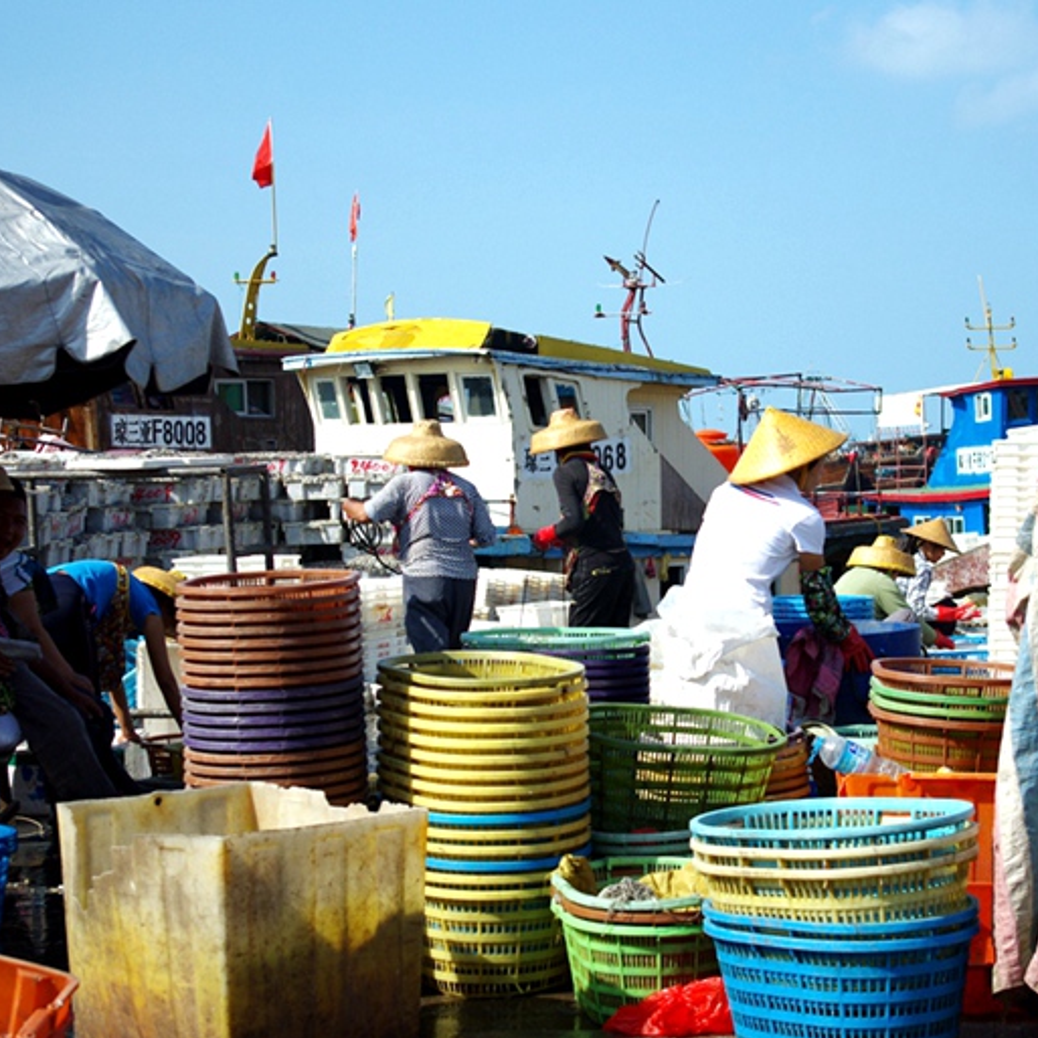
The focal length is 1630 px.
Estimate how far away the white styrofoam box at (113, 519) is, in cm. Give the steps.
Opposite edges: (85, 520), (134, 517)
Physical size ≈ 39.7 cm
Apparent size = √((134 - 85)² + (520 - 517)²) = 49 px
Distance = focal length · physical size / apparent size = 1630 · 39.7 / 49 = 1320.6 cm
